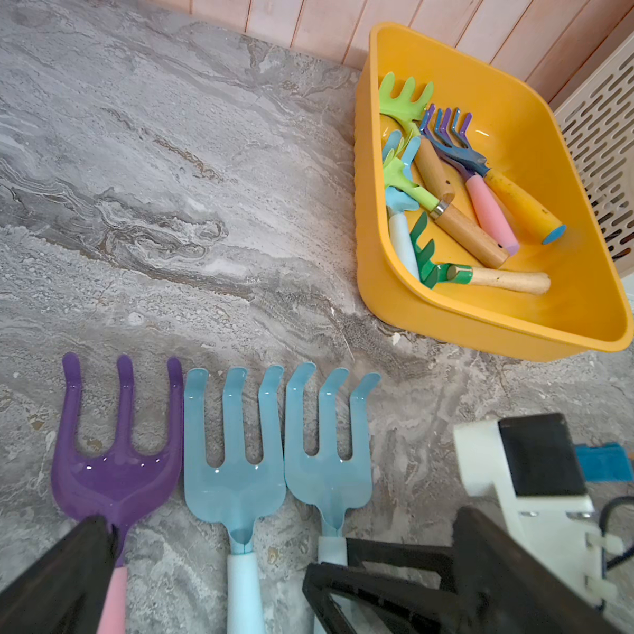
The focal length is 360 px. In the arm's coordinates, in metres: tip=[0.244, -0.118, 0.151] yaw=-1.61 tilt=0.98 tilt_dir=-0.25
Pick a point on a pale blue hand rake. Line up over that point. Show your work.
Pale blue hand rake: at (235, 492)
Going straight down, the gripper lands at: (216, 524)
Error right in the picture ≈ 0.010 m
Error up in the picture ≈ 0.016 m
Picture right, in the arm's axes = (cos(yaw), sin(yaw)) = (cos(-1.61), sin(-1.61)) = (-0.039, -0.999)
Picture up, in the arm's axes = (-sin(yaw), cos(yaw)) = (0.999, -0.039)
Move = error right × picture right + error up × picture up = 0.010 × (-0.039, -0.999) + 0.016 × (0.999, -0.039) = (0.016, -0.011) m
New position = tip + move = (0.244, -0.118) + (0.016, -0.011) = (0.260, -0.129) m
Length of the move = √(0.016² + (-0.011)²) = 0.019 m
Lined up before moving (within 0.02 m)? 0.019 < 0.02, so yes
